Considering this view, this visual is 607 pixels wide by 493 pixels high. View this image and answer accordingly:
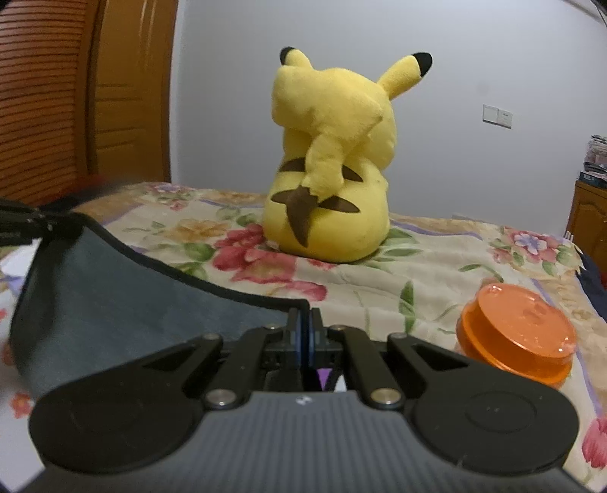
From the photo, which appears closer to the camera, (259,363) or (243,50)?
(259,363)

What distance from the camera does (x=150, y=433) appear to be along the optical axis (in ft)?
0.129

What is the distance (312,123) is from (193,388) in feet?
1.349

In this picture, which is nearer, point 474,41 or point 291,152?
point 291,152

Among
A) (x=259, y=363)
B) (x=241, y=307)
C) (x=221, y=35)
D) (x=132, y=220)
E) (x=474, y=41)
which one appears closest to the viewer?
(x=259, y=363)

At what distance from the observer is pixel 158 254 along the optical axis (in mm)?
482

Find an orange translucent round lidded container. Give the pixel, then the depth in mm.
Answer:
(516, 334), 104 mm

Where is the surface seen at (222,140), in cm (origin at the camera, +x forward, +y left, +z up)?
(157.4, 50.5, 66.0)

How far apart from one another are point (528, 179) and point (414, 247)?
1160mm

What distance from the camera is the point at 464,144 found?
1175 mm

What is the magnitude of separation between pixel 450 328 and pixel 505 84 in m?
1.399

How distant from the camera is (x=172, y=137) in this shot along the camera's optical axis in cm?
163.8

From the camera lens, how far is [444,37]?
97.6 centimetres

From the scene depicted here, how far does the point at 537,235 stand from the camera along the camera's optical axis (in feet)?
1.946

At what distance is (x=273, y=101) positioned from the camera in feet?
1.422

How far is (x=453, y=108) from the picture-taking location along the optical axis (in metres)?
1.125

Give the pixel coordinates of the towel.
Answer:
[125,300]

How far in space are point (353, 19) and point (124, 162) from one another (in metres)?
1.513

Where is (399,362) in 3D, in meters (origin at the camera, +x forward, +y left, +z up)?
(0.074, -0.028, -0.033)
